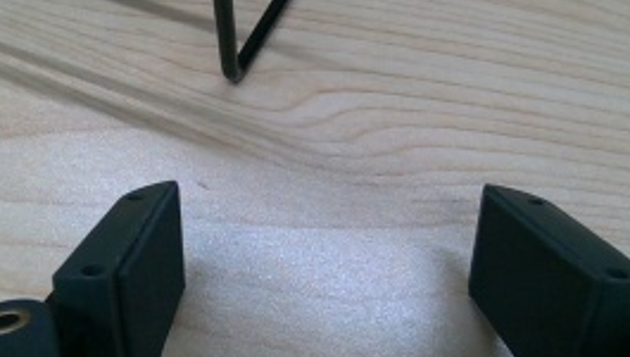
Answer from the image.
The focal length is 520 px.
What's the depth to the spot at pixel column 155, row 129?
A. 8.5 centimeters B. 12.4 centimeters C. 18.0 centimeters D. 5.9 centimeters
B.
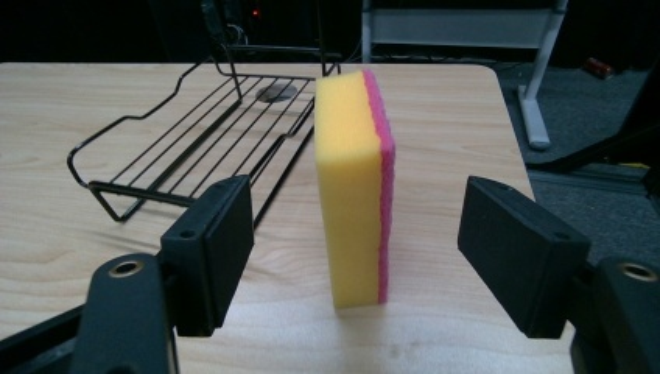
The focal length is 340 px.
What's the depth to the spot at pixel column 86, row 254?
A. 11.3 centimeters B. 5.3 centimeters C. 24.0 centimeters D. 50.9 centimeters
C.
